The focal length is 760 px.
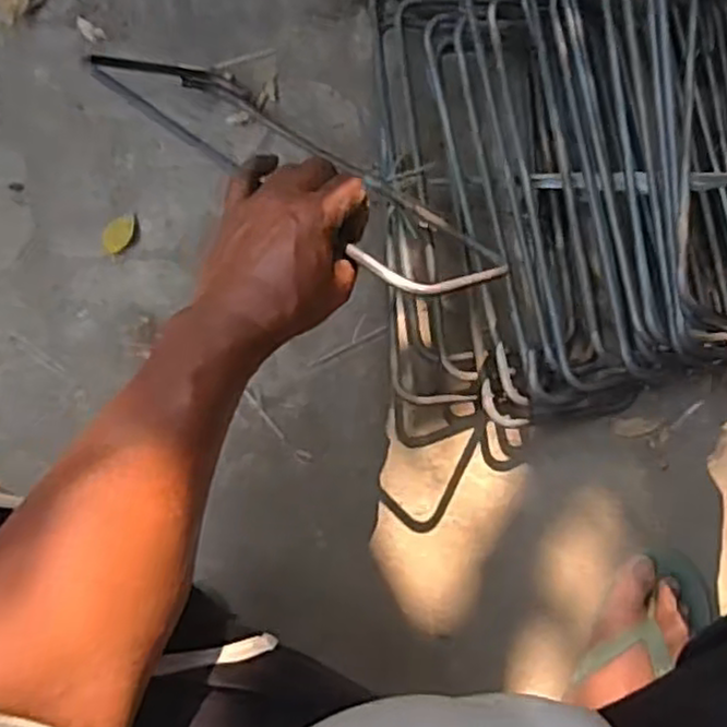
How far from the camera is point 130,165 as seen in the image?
75.8cm

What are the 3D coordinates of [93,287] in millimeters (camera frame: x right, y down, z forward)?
(-231, -70, 758)

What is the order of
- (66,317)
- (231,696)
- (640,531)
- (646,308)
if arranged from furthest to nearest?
(66,317) → (640,531) → (646,308) → (231,696)

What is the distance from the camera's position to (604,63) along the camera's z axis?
1.929 feet

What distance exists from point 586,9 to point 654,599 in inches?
20.14

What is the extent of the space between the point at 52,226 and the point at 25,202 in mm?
32

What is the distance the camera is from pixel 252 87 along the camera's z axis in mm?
741

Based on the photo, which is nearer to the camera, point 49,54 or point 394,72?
point 394,72

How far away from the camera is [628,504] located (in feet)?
2.189

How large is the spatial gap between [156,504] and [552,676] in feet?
1.437

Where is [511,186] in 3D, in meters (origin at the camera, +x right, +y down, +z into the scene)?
(0.129, -0.149, 0.620)

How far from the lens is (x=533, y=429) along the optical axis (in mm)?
685

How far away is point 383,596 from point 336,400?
0.596ft

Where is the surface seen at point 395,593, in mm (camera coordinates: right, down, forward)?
(38, 206, 698)

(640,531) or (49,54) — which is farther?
(49,54)

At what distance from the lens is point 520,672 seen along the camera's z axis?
0.670 m

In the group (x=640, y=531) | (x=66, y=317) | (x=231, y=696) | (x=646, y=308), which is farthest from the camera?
(x=66, y=317)

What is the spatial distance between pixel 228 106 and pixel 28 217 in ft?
0.672

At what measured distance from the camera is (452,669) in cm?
67.9

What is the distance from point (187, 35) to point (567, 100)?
37.0 cm

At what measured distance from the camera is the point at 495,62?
61.4cm

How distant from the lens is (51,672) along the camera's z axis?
0.333 m
